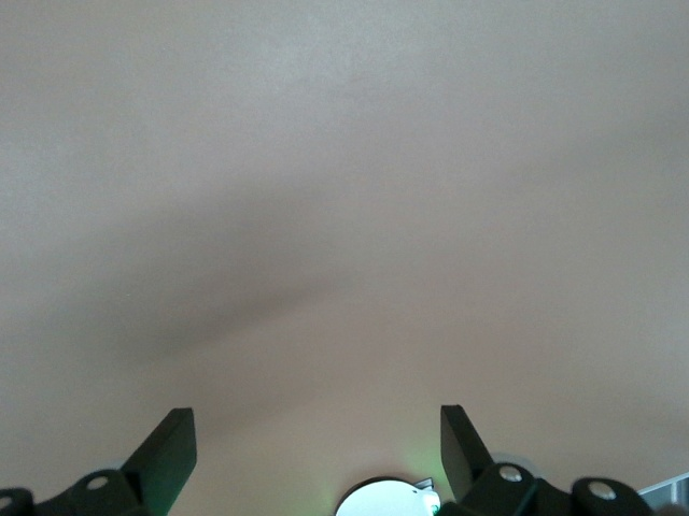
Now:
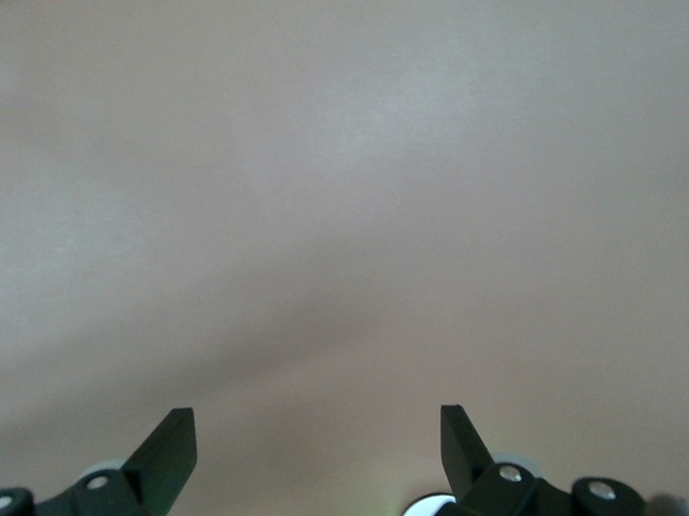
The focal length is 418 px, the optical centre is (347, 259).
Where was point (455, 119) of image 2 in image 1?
[414, 34]
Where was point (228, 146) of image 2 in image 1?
[94, 53]
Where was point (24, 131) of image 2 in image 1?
out of view
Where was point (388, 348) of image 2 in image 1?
[324, 327]
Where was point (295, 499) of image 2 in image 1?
[216, 501]
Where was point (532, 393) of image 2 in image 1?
[486, 369]
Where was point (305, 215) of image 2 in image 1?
[213, 158]
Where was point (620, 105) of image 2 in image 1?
[611, 30]
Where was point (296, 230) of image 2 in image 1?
[202, 179]
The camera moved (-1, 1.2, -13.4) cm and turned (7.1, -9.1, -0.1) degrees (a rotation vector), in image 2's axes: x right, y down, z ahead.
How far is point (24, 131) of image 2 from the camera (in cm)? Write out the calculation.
In image 1: out of view, so can't triangulate
Depth ≈ 58.5 cm
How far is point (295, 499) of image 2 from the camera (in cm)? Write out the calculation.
In image 1: (216, 501)
Lens distortion: small
With the camera's turn undone = (216, 501) rotated by (-7.1, 9.1, 0.1) degrees = (278, 565)
Disparity in y = 565 − 499 = 66 px
Pixels from centre = 565 − 259 = 306 px
Depth = (focal length × move down − pixels from centre × move ahead) / disparity = (418 × 1.2 − 306 × (-13.4)) / 66 = (501.6 − (-4100.4)) / 66 = 4602 / 66 = 69.7 cm
